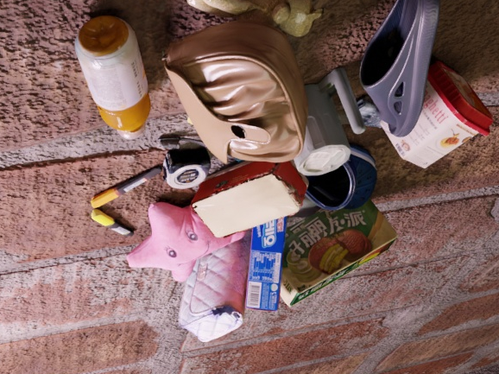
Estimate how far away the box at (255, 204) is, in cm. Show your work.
Endpoints: (194, 212), (302, 176)
Physical size ≈ 17.3 cm
Size in the image = sqrt((302 - 194)^2 + (212 - 176)^2) = 114 px
Focal length ≈ 790 px
Distance from the camera = focal length * physical size / size in the image = 790 * 17.3 / 114 = 119.9 cm
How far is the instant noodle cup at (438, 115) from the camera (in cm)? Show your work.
Endpoints: (465, 79), (401, 158)
Physical size ≈ 14.8 cm
Size in the image = sqrt((465 - 401)^2 + (158 - 79)^2) = 102 px
Distance from the camera = focal length * physical size / size in the image = 790 * 14.8 / 102 = 114.6 cm
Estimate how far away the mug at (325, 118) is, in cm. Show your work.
Endpoints: (339, 67), (324, 174)
Physical size ≈ 15.1 cm
Size in the image = sqrt((339 - 324)^2 + (174 - 67)^2) = 108 px
Distance from the camera = focal length * physical size / size in the image = 790 * 15.1 / 108 = 110.5 cm
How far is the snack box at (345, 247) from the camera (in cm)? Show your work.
Endpoints: (280, 295), (394, 228)
Physical size ≈ 23.5 cm
Size in the image = sqrt((394 - 280)^2 + (295 - 228)^2) = 132 px
Distance from the camera = focal length * physical size / size in the image = 790 * 23.5 / 132 = 140.6 cm
